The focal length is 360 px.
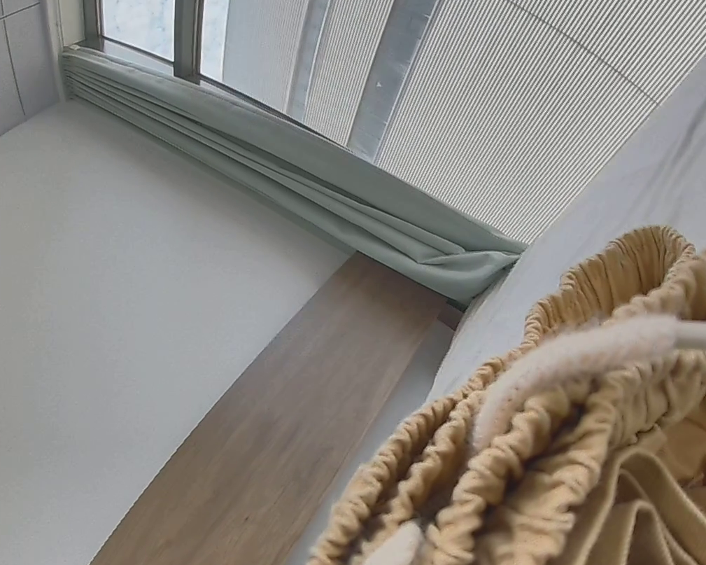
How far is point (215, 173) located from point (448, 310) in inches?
44.35

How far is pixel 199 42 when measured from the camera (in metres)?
1.435

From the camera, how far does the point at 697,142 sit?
36.0 cm

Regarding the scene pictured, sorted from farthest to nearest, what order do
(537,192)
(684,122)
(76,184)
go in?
(76,184) > (537,192) > (684,122)

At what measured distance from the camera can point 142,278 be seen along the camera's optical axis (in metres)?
1.168

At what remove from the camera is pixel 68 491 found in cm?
72.2

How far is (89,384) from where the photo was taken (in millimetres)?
919

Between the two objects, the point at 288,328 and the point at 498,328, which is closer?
the point at 498,328

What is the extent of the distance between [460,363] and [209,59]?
1.602 m

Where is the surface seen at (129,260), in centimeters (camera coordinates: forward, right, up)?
(120.5, -78.9, 10.4)

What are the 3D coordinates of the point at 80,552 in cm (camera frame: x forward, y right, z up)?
(63.1, -71.4, -62.5)

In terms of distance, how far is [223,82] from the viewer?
58.02 inches

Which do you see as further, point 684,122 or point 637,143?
point 637,143

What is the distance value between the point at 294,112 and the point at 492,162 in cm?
76.2

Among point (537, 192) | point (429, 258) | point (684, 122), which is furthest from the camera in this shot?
point (429, 258)

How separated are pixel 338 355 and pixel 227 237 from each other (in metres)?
0.618

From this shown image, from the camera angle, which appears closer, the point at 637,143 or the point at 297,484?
the point at 637,143

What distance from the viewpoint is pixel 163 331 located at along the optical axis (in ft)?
3.502

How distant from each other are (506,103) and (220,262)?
1031 millimetres

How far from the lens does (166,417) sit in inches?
35.71

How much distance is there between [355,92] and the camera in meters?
1.175

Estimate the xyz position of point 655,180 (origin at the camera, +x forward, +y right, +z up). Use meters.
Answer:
(0.434, 0.438, 0.174)

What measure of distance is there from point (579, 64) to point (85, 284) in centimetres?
159.8
